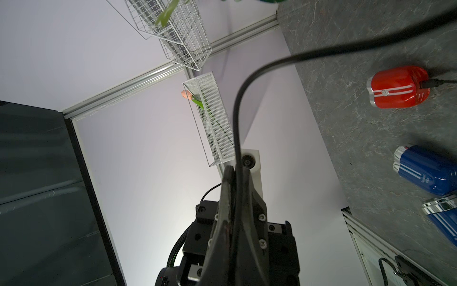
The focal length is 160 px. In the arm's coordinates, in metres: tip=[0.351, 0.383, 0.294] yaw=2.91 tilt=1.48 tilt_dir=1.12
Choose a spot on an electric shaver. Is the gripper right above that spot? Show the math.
Electric shaver: at (397, 86)
Going straight down, the gripper lands at: (252, 222)
Gap right in the image ≈ 0.006 m
Gap up in the image ≈ -0.155 m (as if seen from straight overhead; perspective puts the point's pixel above the landing spot)
Image right, in the arm's axes = (cos(yaw), sin(yaw)) = (cos(2.91), sin(2.91)) = (-0.973, 0.230)
Image up, in the arm's axes = (-sin(yaw), cos(yaw)) = (-0.230, -0.973)
Move = gap right · image right + gap up · image up = 0.006 · (-0.973, 0.230) + (-0.155) · (-0.230, -0.973) = (0.030, 0.152) m
New position = tip + move = (0.351, 0.383) + (0.030, 0.152) = (0.381, 0.535) m
Distance to move = √(0.030² + 0.152²) = 0.155 m
Lined up (within 0.02 m)? 0.155 ≥ 0.02, so no
